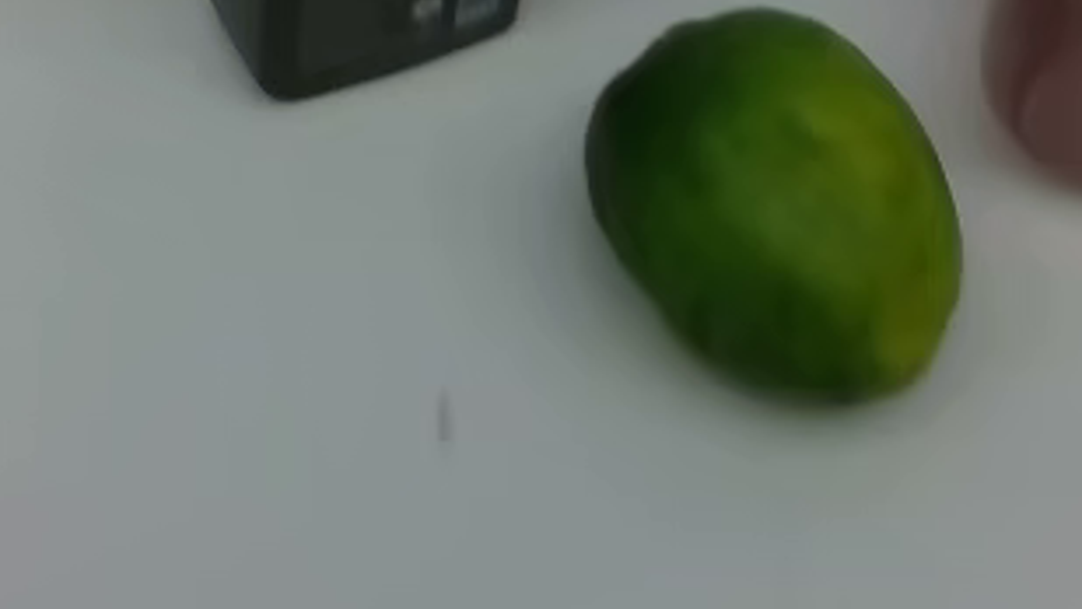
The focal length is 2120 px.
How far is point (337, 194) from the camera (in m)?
0.381
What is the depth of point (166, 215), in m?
0.376
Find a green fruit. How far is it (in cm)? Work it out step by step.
Position in the image: (765, 180)
Edges: (656, 46), (915, 376)
Apparent span = √((915 − 656)² + (376 − 46)²) = 420 px
Physical span ≈ 6.9 cm
Distance from the camera = focal length × physical span / apparent span = 2120 × 6.9 / 420 = 34.8 cm
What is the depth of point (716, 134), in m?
0.336
